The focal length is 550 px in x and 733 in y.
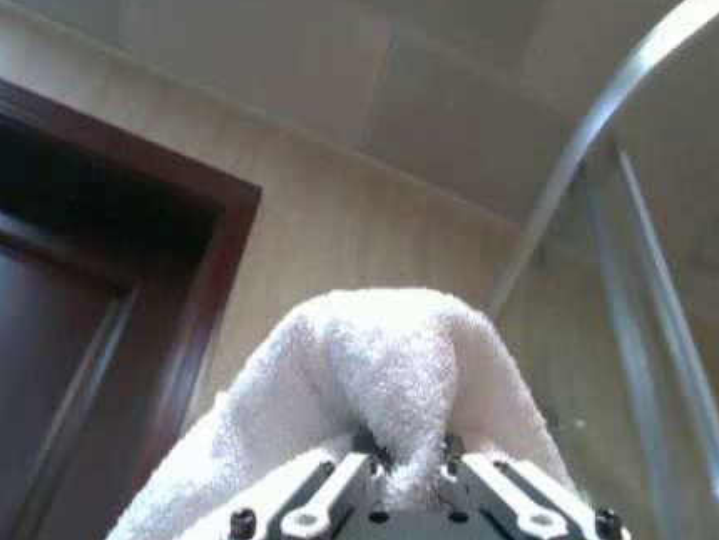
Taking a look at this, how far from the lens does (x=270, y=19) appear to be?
1.264 meters

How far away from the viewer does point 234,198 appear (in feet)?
3.927

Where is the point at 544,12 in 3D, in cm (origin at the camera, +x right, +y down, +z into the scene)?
(40.7, -42.6, 117.5)

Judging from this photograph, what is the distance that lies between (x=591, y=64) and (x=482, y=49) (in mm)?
250

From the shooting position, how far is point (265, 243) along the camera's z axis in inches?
46.39

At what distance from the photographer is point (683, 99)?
4.030ft

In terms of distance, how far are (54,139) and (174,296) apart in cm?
34.2

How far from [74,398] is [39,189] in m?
0.395

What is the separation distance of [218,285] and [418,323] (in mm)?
899

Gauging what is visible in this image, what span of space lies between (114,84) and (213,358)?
0.634 metres

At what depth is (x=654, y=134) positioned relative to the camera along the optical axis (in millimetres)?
1265

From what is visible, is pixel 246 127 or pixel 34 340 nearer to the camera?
pixel 34 340

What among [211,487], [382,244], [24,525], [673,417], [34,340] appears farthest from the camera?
[382,244]

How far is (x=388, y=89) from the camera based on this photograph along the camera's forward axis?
1312mm

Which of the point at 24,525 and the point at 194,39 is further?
the point at 194,39

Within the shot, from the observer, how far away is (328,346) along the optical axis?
21.9cm

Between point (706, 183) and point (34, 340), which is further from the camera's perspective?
point (706, 183)

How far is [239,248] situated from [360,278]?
0.862 feet

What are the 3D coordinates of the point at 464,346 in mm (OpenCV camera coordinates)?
(43, 24, 220)

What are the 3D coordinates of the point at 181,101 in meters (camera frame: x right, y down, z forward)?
(-0.437, -0.312, 1.344)

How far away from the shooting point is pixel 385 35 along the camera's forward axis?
1.246m

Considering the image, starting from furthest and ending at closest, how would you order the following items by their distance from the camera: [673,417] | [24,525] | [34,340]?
[34,340] → [24,525] → [673,417]

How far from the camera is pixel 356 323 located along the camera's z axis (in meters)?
0.219
